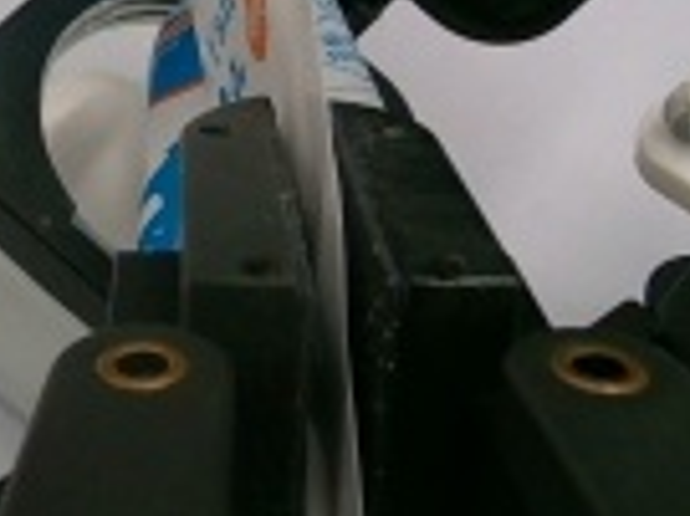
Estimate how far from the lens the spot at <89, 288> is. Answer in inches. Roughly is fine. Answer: Roughly 7 in from the viewpoint.
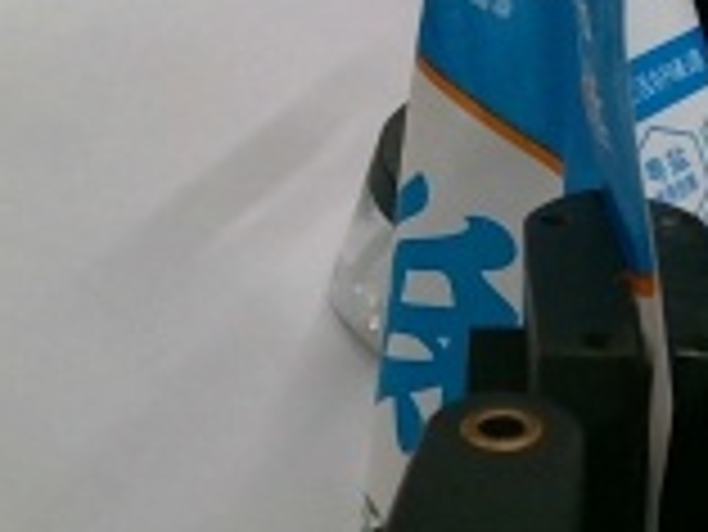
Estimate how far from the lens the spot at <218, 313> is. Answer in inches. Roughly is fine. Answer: Roughly 12 in from the viewpoint.
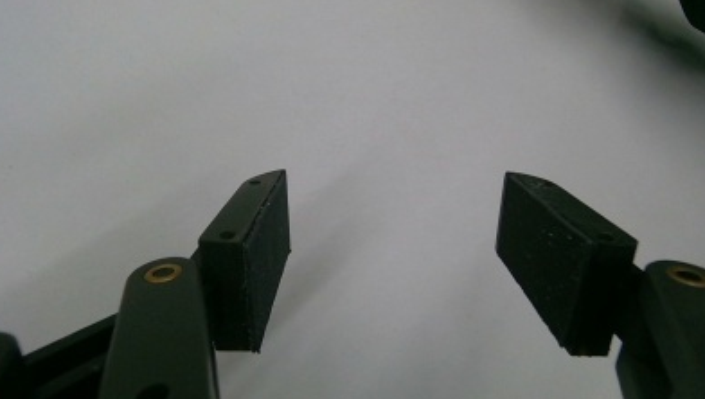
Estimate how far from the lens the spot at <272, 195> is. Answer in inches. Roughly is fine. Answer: Roughly 4 in from the viewpoint.
